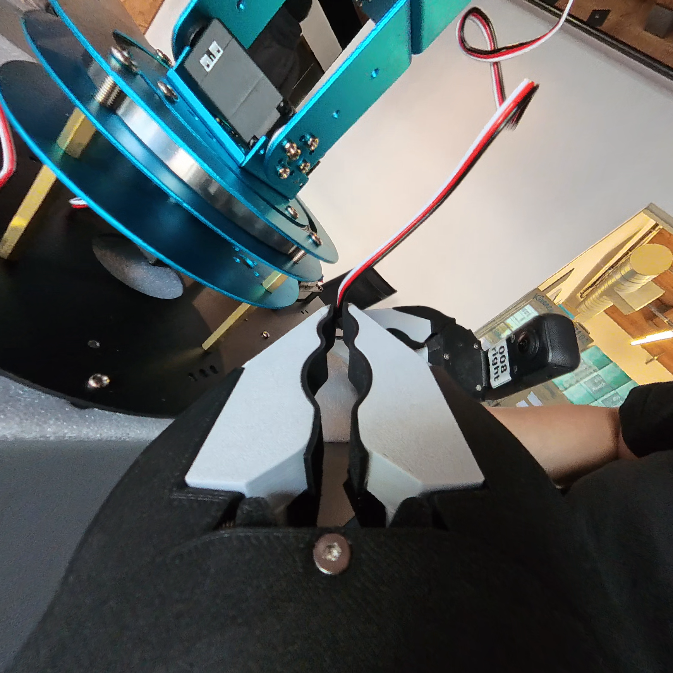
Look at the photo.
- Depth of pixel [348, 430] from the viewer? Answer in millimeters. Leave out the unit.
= 207
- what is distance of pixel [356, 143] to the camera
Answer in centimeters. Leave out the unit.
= 273.5
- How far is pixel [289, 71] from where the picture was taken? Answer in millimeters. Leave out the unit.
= 1640
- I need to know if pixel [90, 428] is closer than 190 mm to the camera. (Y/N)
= Y
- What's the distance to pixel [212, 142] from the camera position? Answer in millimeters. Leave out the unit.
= 100
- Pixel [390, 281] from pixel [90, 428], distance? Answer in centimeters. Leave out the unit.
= 247.6
